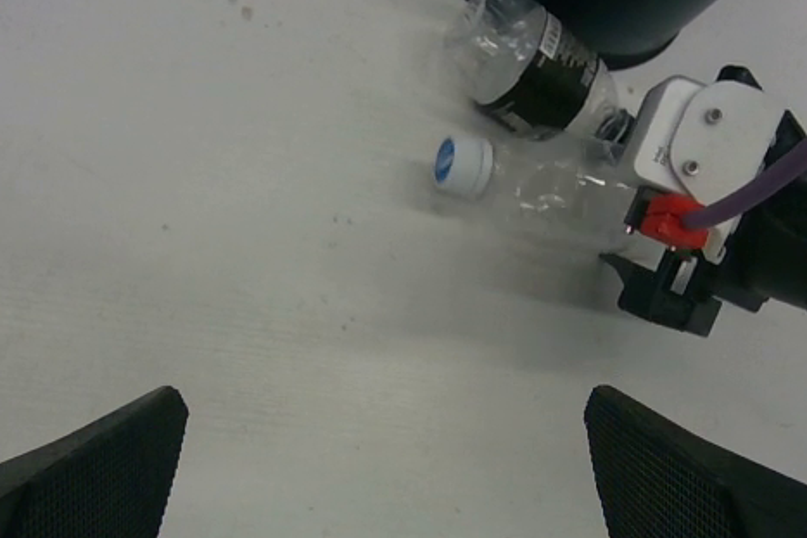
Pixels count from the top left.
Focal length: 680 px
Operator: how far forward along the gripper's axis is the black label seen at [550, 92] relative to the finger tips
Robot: Approx. 0.259m.
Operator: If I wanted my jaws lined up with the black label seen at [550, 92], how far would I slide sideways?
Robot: Right 0.085m.
